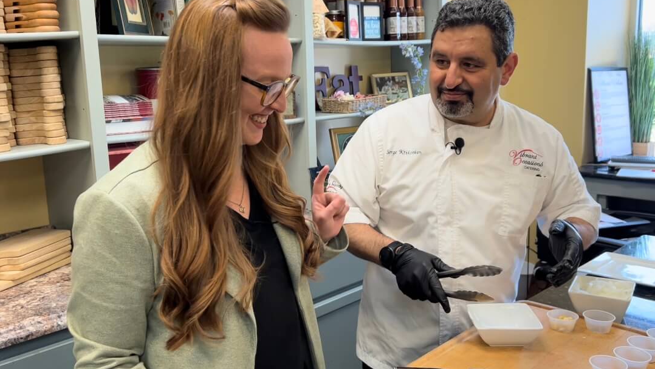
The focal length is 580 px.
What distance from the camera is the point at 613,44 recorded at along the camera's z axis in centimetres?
381

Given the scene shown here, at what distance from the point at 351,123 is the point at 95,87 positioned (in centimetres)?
152

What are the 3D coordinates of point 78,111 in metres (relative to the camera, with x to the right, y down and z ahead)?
(-0.82, -0.24, 1.89)

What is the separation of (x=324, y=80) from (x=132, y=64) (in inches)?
38.0

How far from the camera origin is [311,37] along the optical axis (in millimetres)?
2452

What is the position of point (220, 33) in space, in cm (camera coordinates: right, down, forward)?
(-17, -24, 93)

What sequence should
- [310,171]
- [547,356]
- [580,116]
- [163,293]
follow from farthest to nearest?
1. [580,116]
2. [310,171]
3. [547,356]
4. [163,293]

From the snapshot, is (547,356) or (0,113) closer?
(547,356)

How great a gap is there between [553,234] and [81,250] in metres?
1.25

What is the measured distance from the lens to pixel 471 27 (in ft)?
5.17

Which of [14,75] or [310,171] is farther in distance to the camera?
[310,171]

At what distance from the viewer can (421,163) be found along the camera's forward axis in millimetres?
1637

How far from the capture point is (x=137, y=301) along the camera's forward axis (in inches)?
35.5

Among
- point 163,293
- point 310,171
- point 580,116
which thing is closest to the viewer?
point 163,293

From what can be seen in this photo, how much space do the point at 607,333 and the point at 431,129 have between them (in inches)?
27.5

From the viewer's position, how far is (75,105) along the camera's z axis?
6.24 ft

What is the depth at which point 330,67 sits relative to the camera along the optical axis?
9.68 feet

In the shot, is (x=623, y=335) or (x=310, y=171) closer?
(x=623, y=335)

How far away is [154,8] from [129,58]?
23 centimetres

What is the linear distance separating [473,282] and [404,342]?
9.8 inches

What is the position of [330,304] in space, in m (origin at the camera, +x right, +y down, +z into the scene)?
(0.01, 0.52, 2.51)

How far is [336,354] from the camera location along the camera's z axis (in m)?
2.59

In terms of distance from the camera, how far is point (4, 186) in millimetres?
2042
